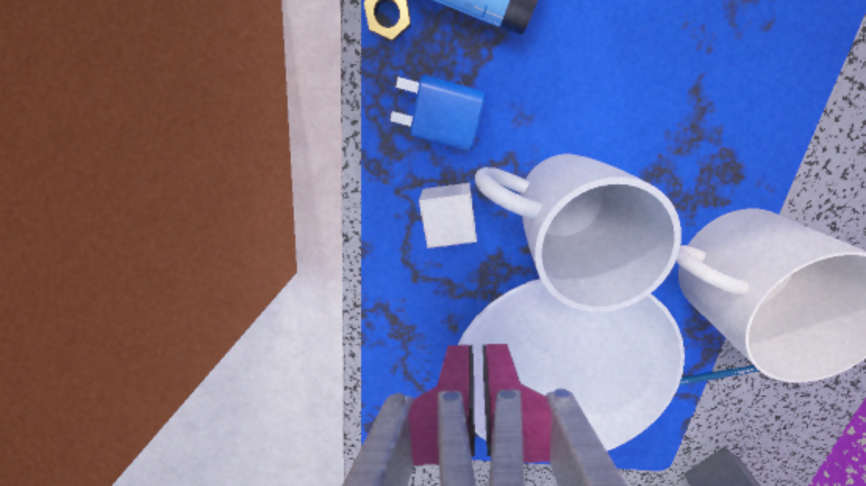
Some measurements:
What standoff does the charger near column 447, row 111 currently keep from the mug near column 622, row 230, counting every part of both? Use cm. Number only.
1.9
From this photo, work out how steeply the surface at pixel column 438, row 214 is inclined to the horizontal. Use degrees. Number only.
0
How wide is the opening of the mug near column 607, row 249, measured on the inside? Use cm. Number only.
7.2
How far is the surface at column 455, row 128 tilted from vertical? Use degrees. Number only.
90
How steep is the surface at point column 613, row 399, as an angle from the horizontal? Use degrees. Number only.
40
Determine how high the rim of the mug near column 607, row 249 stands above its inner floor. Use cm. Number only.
10.2
